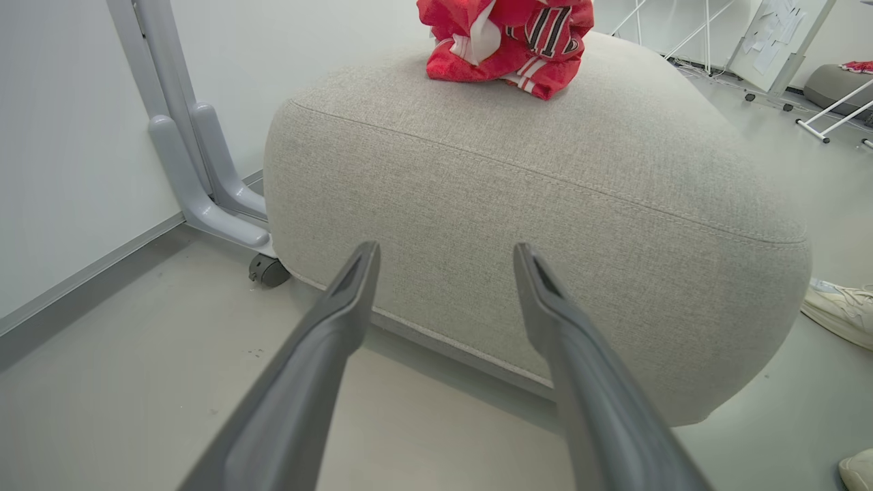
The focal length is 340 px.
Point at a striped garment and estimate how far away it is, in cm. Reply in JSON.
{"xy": [508, 41], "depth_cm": 31.7}
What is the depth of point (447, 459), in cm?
37.0
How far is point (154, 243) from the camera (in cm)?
55.6
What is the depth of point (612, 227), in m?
0.253
